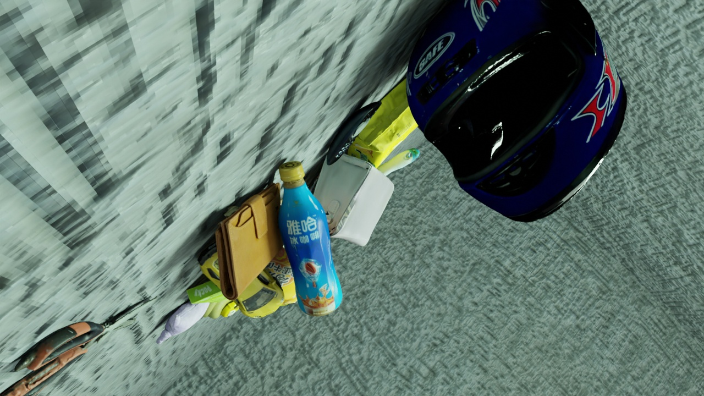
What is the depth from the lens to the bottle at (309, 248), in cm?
67.9
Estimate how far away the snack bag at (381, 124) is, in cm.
93.6
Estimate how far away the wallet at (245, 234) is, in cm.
63.6
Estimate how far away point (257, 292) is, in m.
0.680
